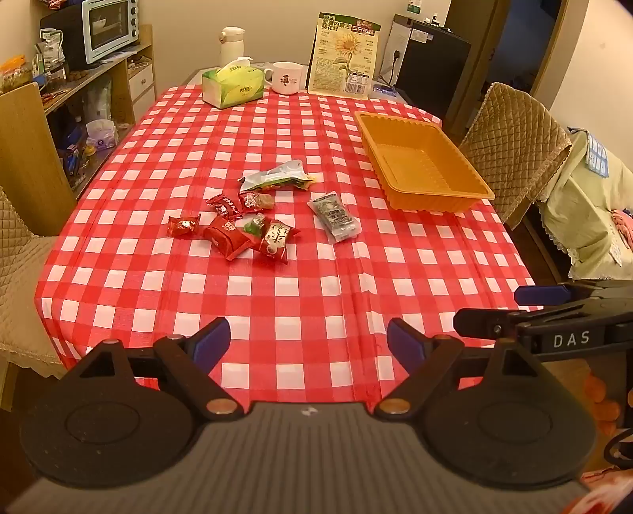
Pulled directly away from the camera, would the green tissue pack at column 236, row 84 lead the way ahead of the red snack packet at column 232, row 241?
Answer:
yes
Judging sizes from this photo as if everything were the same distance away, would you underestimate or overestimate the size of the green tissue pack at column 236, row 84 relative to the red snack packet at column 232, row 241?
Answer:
underestimate
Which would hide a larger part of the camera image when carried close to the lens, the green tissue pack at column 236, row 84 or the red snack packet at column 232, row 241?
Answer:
the green tissue pack
